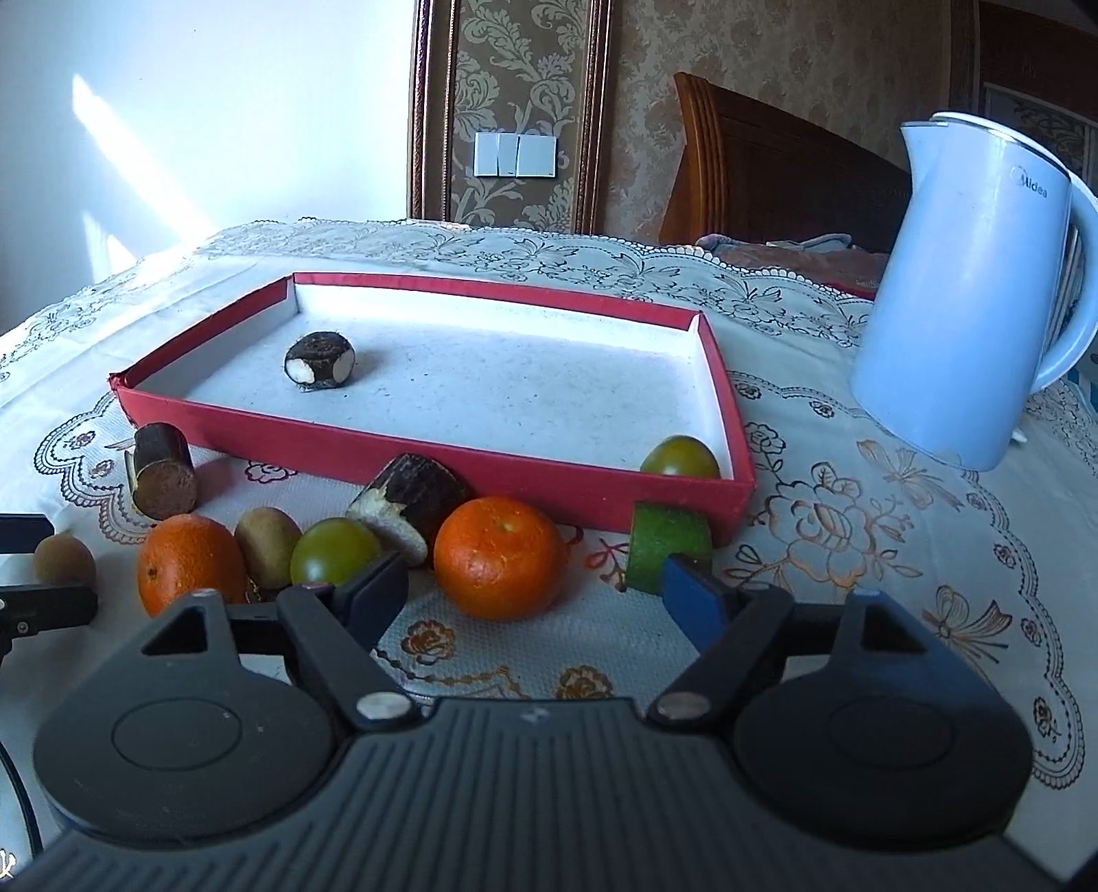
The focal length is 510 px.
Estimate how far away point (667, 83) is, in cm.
100.2
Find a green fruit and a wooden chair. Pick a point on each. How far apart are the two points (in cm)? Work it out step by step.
Green fruit: pixel (680, 458), depth: about 19.6 cm
Wooden chair: pixel (769, 172), depth: about 113.8 cm
Offset in the image plane: about 91.5 cm
Depth offset = 113.8 - 19.6 = 94.2 cm
Distance = sqrt(offset in the image plane^2 + depth offset^2) = sqrt(91.5^2 + 94.2^2) = 131.3 cm
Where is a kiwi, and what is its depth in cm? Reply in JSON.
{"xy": [268, 547], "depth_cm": 15.6}
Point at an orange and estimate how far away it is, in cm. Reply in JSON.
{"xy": [501, 567], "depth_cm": 15.2}
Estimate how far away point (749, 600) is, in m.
0.090
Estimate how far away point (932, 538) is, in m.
0.199
